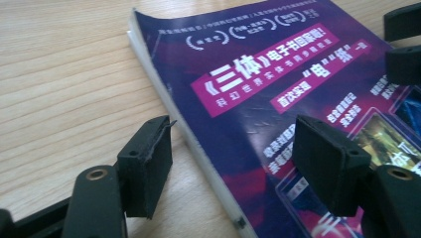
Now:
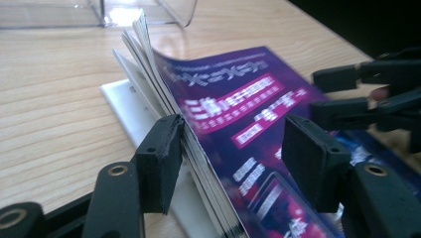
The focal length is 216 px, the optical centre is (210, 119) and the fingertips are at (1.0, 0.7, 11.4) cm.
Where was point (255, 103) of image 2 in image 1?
[304, 57]
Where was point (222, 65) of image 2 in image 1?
[263, 15]
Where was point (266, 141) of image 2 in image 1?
[315, 102]
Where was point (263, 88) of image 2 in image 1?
[313, 40]
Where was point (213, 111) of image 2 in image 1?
[250, 71]
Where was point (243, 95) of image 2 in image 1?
[289, 48]
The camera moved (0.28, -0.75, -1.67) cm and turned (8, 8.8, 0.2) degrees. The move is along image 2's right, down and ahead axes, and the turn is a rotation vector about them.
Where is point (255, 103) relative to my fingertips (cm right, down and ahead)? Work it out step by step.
In image 1: (304, 57)
Lens distortion: small, but there's too little parallax to triangulate reliably
Estimated depth ~ 17.2 cm
Right of the camera = (x - centre x) * depth / focal length = (255 - 210) * 17.2 / 216 = 3.6 cm
Down from the camera = (y - centre y) * depth / focal length = (103 - 119) * 17.2 / 216 = -1.3 cm
Offset = (right, down, depth) - fingertips = (3.6, -1.3, 17.2) - (1.0, 0.7, 11.4) = (2.6, -2.0, 5.8) cm
Is that point where the fingertips would close? no
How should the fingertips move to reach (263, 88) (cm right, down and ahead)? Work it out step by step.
In image 1: (313, 40)
Lens distortion: small, but there's too little parallax to triangulate reliably
Estimated depth ~ 18.9 cm
Right of the camera = (x - centre x) * depth / focal length = (263 - 210) * 18.9 / 216 = 4.6 cm
Down from the camera = (y - centre y) * depth / focal length = (88 - 119) * 18.9 / 216 = -2.7 cm
Offset = (right, down, depth) - fingertips = (4.6, -2.7, 18.9) - (1.0, 0.7, 11.4) = (3.6, -3.4, 7.5) cm
Is that point where the fingertips would close? no
